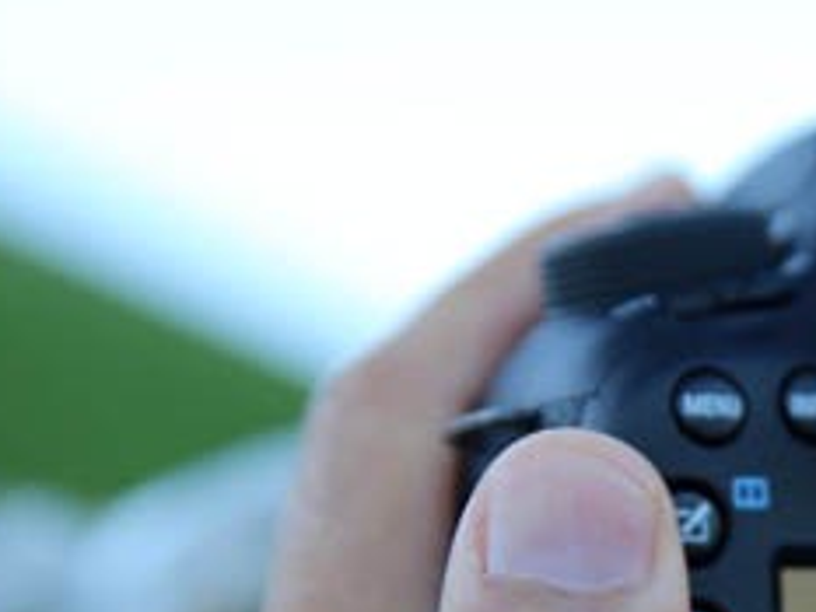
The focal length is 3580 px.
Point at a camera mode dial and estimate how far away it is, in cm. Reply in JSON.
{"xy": [663, 260], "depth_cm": 36.0}
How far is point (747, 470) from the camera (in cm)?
35.6
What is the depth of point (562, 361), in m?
0.354
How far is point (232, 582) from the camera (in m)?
0.494
